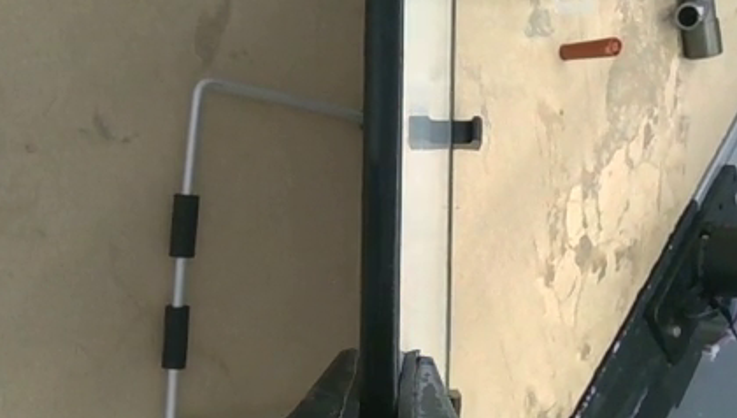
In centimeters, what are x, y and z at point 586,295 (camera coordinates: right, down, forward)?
(16.3, 6.5, 54.9)

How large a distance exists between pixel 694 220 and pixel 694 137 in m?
0.074

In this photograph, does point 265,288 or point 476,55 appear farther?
point 476,55

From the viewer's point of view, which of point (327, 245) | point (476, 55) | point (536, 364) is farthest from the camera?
point (536, 364)

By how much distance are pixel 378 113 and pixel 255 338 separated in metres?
0.257

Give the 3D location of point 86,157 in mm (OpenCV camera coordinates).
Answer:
(-107, -19, 299)

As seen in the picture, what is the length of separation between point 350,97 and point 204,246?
0.359 feet

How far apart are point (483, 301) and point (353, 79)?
6.51 inches

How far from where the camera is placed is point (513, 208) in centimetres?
48.3

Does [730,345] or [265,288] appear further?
[730,345]

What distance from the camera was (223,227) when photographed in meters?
0.341

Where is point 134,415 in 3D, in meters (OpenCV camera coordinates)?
(-0.096, 0.086, 0.315)

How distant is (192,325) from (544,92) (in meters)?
0.289

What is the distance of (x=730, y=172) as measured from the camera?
69.7 cm

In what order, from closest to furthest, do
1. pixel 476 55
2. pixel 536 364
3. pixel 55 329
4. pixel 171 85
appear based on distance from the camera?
pixel 55 329, pixel 171 85, pixel 476 55, pixel 536 364

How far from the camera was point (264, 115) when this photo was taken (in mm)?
353

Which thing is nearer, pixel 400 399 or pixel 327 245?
pixel 400 399

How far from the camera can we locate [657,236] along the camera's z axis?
62.0 cm

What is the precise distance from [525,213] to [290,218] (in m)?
0.191

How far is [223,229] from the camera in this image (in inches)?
13.42

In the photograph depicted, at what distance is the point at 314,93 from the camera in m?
0.373

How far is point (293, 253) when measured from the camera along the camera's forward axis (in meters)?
0.367

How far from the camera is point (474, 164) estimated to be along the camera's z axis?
45.6cm
